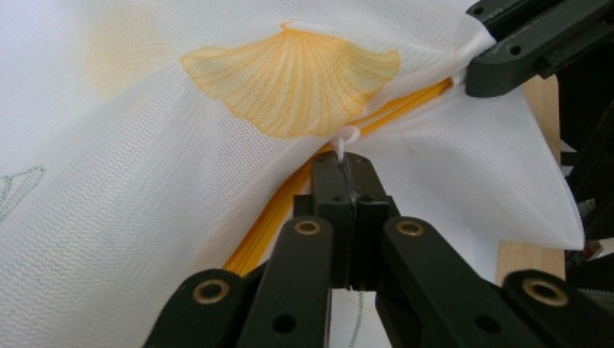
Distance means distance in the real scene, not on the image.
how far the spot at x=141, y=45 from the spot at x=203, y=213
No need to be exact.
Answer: Approx. 9cm.
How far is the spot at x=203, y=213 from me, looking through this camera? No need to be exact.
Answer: Approx. 9cm.
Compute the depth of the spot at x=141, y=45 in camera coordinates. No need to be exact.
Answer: Approx. 13cm.
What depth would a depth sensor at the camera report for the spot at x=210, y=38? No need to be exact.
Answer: Approx. 14cm.
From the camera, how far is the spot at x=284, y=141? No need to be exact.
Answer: Approx. 10cm.
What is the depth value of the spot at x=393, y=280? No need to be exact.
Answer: Approx. 7cm.
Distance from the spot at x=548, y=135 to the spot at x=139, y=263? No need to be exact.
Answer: Approx. 32cm.
